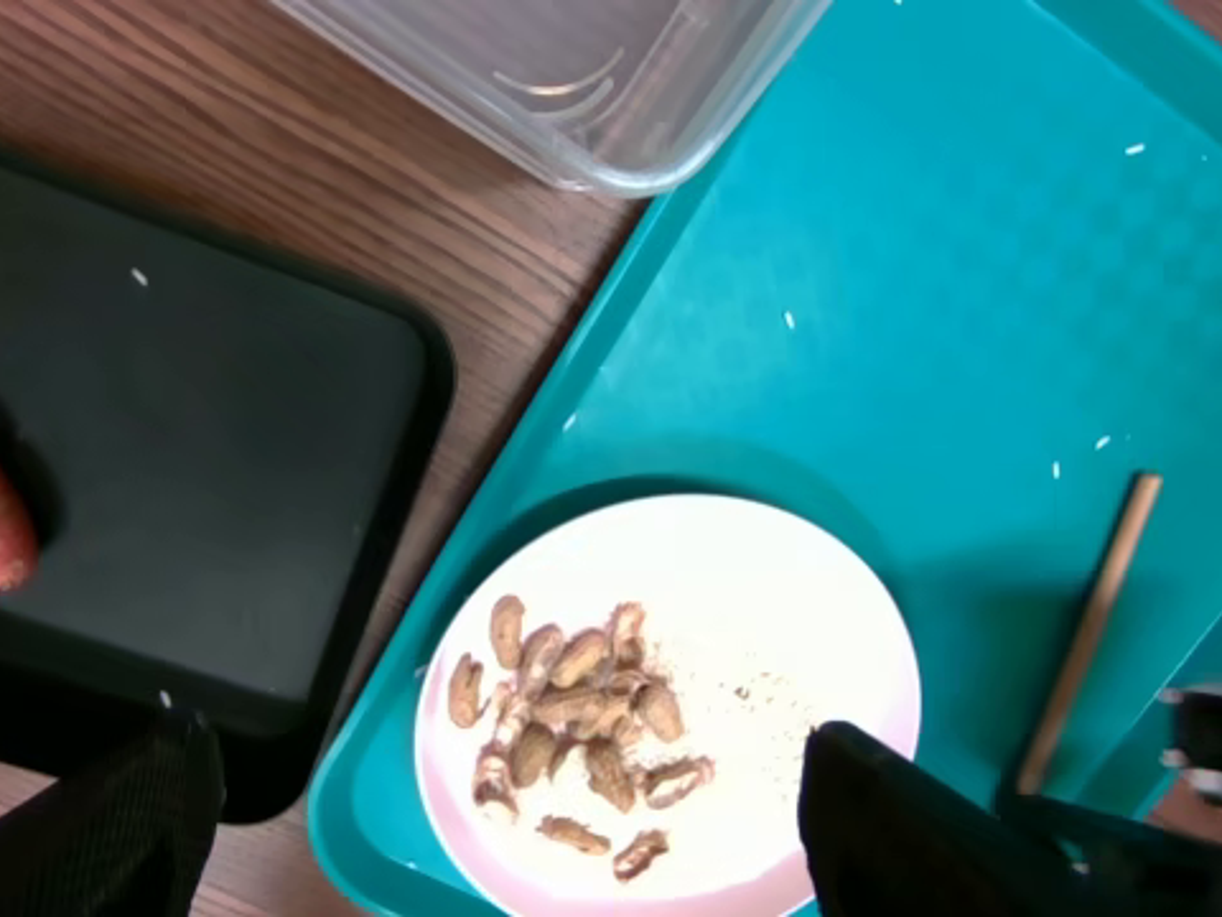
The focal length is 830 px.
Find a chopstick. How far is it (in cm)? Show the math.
Position in the image: (1149, 485)
Edges: (1025, 792), (1151, 475)
Size in the image = √((1151 - 1025)² + (792 - 475)²) = 341 px
Real size ≈ 13.7 cm
Distance = focal length × real size / size in the image = 830 × 13.7 / 341 = 33.3 cm
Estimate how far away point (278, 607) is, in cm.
29.9
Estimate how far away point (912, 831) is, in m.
0.07
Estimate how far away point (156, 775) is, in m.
0.08
